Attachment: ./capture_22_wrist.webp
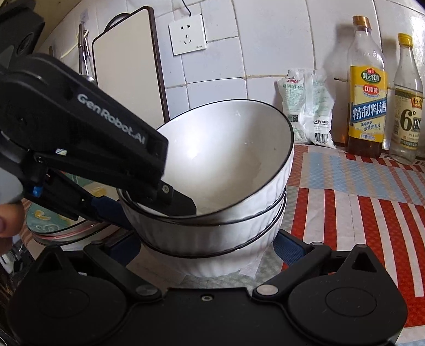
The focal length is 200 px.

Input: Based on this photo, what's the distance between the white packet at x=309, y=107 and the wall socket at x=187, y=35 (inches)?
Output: Approx. 12.2 inches.
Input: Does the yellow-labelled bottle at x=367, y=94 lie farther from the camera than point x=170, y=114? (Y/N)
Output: N.
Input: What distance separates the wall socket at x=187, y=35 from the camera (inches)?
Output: Approx. 15.4 inches.
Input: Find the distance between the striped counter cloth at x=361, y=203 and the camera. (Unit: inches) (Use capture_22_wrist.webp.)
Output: Approx. 7.7 inches.
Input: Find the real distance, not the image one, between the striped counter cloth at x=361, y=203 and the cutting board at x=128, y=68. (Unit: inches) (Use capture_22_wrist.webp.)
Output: Approx. 23.1 inches.
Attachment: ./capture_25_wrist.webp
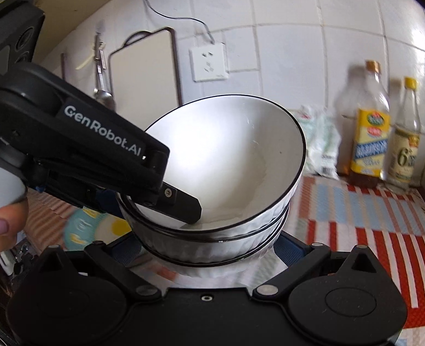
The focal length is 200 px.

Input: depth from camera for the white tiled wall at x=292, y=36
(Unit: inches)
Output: Approx. 13.4 inches.
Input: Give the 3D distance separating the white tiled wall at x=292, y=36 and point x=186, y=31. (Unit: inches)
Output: Approx. 10.2 inches.
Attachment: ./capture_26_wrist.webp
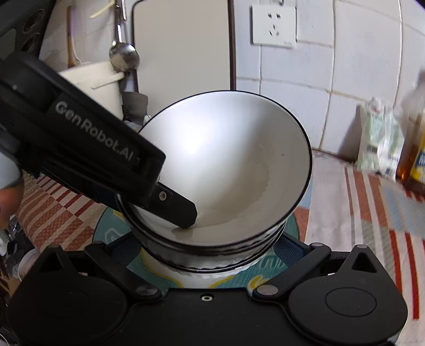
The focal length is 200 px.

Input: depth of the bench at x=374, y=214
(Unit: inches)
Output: Approx. 9.2 inches.
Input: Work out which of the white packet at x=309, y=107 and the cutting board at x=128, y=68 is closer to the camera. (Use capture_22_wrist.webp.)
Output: The white packet.
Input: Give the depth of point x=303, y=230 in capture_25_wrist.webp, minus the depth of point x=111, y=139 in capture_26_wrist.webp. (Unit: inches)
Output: 7.9 inches.
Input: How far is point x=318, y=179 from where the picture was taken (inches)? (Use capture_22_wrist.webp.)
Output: Approx. 10.0 inches.
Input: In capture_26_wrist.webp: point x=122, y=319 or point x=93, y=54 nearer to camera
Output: Point x=122, y=319.
